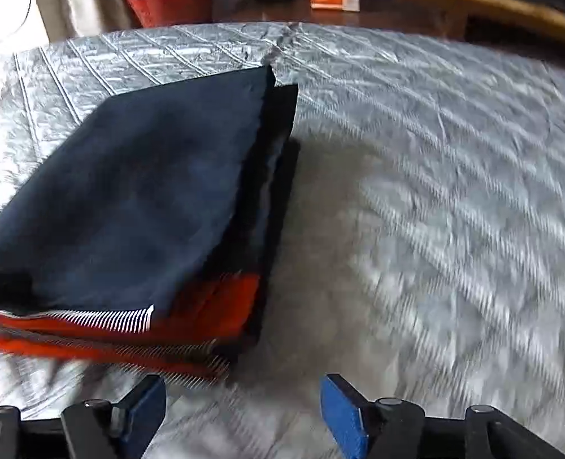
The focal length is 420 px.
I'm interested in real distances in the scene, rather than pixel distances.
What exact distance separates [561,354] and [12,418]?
0.233m

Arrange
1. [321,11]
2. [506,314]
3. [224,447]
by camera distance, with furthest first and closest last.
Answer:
1. [321,11]
2. [506,314]
3. [224,447]

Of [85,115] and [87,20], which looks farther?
[87,20]

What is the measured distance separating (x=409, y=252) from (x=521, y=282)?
0.229ft

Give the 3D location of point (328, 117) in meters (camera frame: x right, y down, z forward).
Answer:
(0.040, -0.096, 0.352)

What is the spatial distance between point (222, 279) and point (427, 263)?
0.115m

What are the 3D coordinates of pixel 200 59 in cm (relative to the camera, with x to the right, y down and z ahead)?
(-9.6, -21.3, 48.7)

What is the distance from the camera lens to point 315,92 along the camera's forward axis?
390 mm

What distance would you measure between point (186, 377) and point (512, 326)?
167 mm

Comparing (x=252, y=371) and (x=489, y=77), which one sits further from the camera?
(x=489, y=77)

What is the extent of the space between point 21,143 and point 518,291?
46.9 cm

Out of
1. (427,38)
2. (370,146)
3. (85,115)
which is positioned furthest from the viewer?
(427,38)

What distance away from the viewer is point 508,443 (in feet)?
0.237

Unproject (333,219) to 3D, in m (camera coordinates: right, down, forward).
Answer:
(0.031, -0.007, 0.257)

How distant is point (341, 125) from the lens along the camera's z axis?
34.0 centimetres

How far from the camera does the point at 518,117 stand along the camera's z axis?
1.155ft

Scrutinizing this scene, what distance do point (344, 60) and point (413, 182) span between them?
0.233 m

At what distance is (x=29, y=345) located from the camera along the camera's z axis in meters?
0.179

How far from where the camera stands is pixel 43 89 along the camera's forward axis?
1.675ft

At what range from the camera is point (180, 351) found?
168mm

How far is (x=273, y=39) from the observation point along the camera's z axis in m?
0.520

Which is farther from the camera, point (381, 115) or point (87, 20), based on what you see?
point (87, 20)

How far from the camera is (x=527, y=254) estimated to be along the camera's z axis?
228mm
